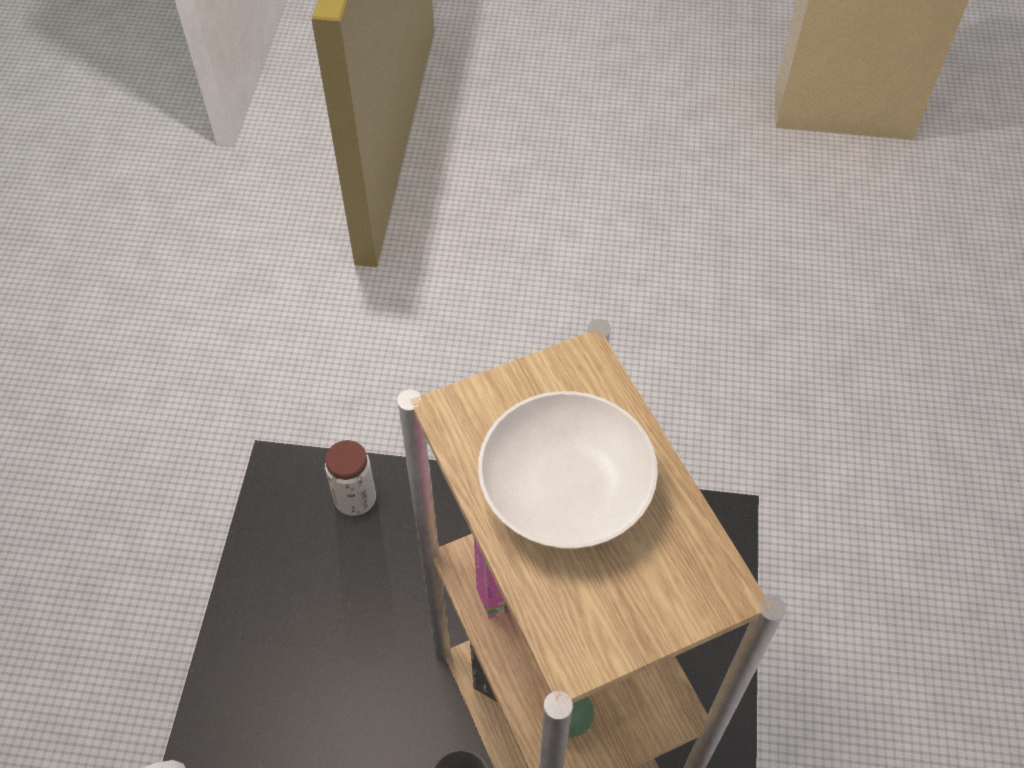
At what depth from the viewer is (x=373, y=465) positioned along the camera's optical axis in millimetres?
1736

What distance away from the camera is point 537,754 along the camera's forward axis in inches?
46.31

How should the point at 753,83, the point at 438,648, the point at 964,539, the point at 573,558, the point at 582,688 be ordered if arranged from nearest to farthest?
the point at 582,688 < the point at 573,558 < the point at 438,648 < the point at 964,539 < the point at 753,83

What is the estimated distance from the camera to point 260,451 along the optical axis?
1.75 meters

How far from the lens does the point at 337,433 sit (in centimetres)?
264.4

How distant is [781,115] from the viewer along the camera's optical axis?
314.4 cm

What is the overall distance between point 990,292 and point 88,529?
2206 millimetres

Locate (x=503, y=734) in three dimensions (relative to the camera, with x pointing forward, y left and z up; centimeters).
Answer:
(150.2, 1.1, -45.5)

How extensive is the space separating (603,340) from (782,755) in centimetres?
146.2

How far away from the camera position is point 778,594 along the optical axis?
2428 millimetres

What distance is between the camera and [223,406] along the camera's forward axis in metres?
2.68

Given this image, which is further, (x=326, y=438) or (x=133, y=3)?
(x=133, y=3)

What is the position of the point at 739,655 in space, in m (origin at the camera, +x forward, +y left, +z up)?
(1.010, -0.199, -0.237)

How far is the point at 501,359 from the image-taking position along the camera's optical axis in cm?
275.8

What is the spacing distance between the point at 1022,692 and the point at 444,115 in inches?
79.96

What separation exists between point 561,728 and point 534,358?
0.34m
